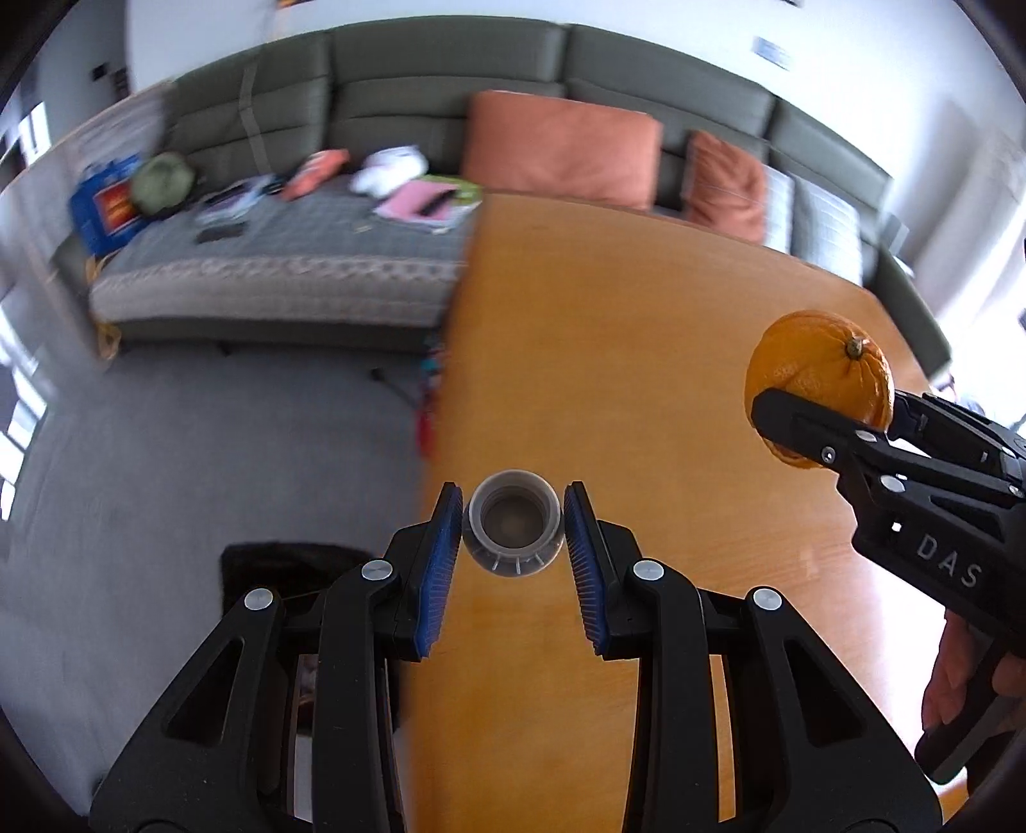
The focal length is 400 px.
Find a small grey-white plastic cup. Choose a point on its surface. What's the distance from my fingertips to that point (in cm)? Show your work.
Where the fingertips would meet: at (515, 511), depth ~ 13.1 cm
Small grey-white plastic cup: at (514, 513), depth ~ 11.9 cm
Forward = object depth - fingertip depth = 11.9 - 13.1 = -1.2 cm
Right of the fingertips ~ 0.0 cm
Down from the fingertips ~ -0.2 cm
Total distance = sqrt(forward**2 + right**2 + down**2) = sqrt((-1.2)**2 + 0.0**2 + (-0.2)**2) = 1.2 cm
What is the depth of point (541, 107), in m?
0.854
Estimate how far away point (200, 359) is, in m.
1.042
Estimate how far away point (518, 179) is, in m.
0.955
